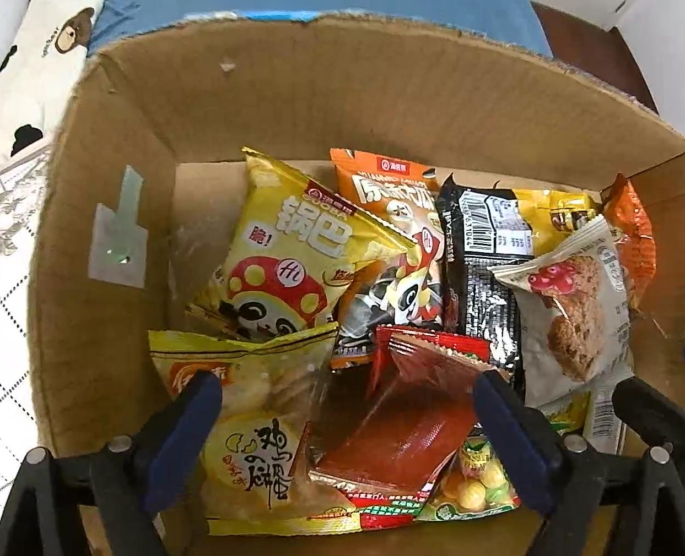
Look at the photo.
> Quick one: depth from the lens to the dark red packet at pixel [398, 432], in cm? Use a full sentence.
The dark red packet at pixel [398, 432] is at a depth of 14.3 centimetres.
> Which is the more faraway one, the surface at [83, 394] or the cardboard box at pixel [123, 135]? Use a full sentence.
From the camera's viewpoint, the farther of the surface at [83, 394] and the cardboard box at pixel [123, 135] is the cardboard box at pixel [123, 135].
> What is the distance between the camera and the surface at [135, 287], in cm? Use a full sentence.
The surface at [135, 287] has a depth from the camera of 13.7 centimetres.
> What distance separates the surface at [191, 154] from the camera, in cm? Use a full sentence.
The surface at [191, 154] has a depth from the camera of 16.8 centimetres.
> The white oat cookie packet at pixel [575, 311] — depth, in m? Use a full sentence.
Seen from the camera, the white oat cookie packet at pixel [575, 311] lies at a depth of 0.124 metres.
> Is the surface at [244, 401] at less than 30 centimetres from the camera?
yep
